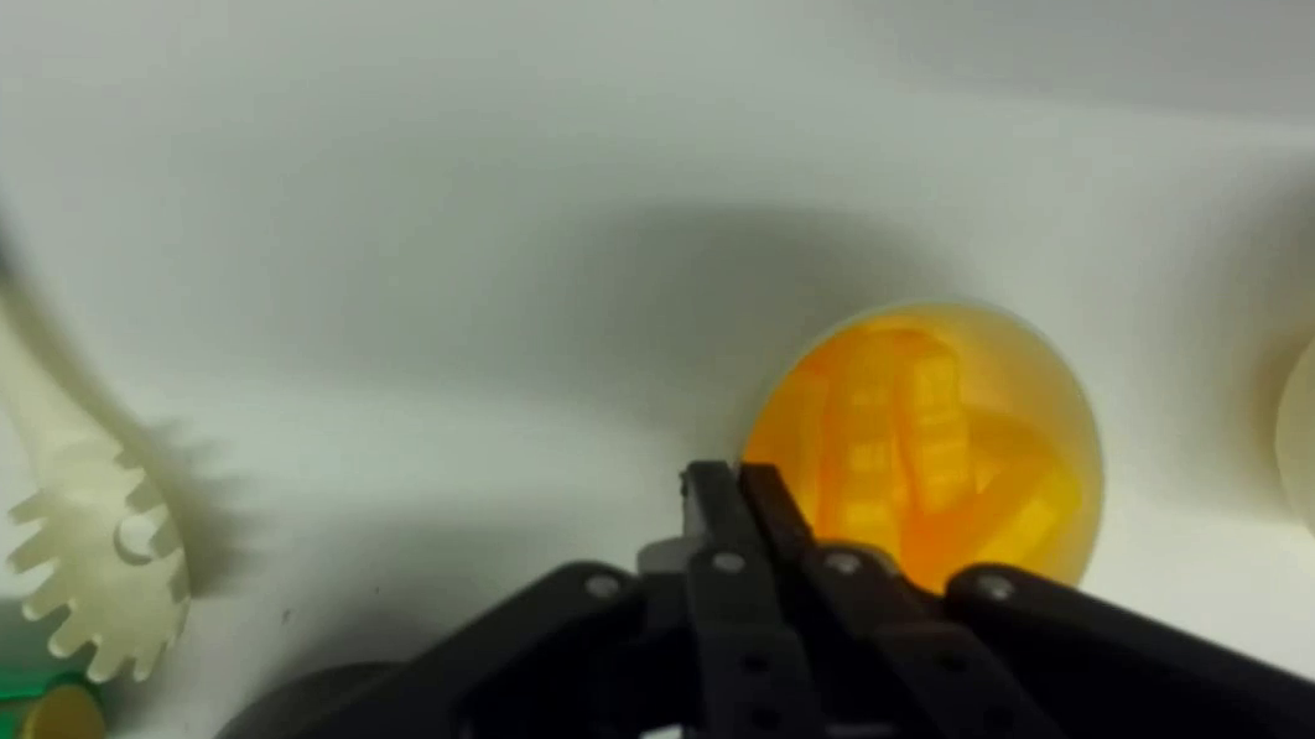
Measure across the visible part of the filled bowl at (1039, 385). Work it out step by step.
True size ≈ 6.6 cm
Edge pixels: (791, 369), (1100, 515)
Size in pixels = √((1100 - 791)² + (515 - 369)²) = 342 px
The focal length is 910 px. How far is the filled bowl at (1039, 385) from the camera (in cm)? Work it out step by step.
Depth = focal length · true size / size in pixels = 910 · 6.6 / 342 = 17.6 cm
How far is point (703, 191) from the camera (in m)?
0.20
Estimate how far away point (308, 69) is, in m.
0.20
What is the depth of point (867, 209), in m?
0.20
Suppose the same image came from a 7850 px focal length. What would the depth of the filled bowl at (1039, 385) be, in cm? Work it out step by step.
Depth = focal length · true size / size in pixels = 7850 · 6.6 / 342 = 151.5 cm
